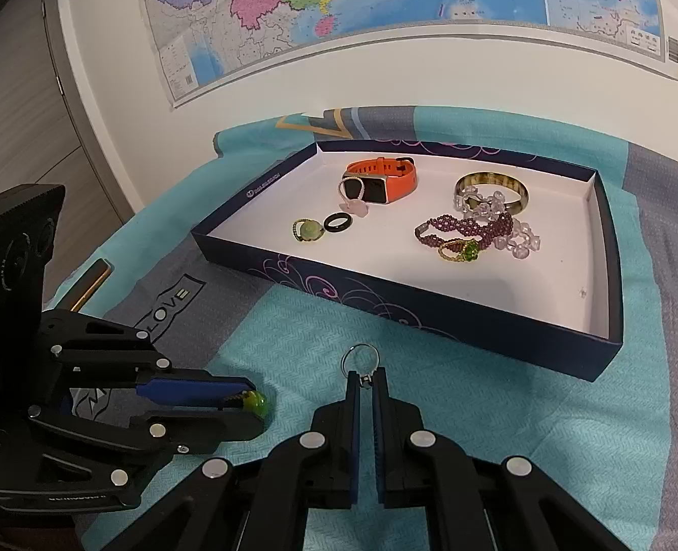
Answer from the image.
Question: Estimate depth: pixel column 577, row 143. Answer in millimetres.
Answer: around 231 mm

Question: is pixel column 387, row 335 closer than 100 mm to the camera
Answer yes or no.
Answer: no

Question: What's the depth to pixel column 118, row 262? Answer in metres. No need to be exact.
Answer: around 0.33 m

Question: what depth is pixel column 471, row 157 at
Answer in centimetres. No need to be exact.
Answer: around 25 cm

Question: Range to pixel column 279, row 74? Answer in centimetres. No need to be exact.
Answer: around 42 cm

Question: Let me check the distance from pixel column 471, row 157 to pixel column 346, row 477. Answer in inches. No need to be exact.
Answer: around 11 in

